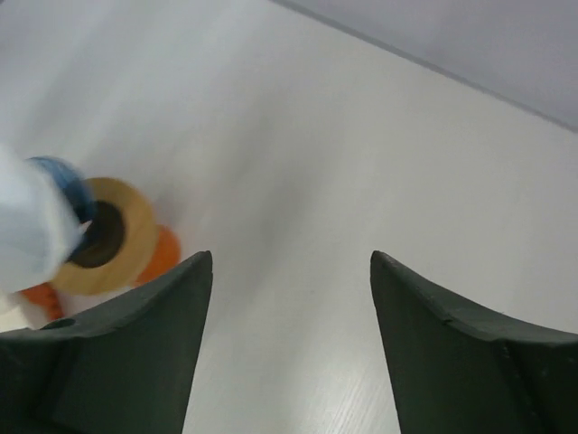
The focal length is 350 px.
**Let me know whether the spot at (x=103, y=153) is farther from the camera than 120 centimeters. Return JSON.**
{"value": false}

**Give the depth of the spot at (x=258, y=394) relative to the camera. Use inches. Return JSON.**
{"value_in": 17.1}

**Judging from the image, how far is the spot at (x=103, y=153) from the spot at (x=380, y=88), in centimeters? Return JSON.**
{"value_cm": 42.5}

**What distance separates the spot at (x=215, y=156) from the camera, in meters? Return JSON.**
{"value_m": 0.512}

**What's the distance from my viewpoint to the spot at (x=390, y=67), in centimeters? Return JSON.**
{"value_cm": 54.5}

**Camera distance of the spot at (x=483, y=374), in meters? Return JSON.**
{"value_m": 0.061}

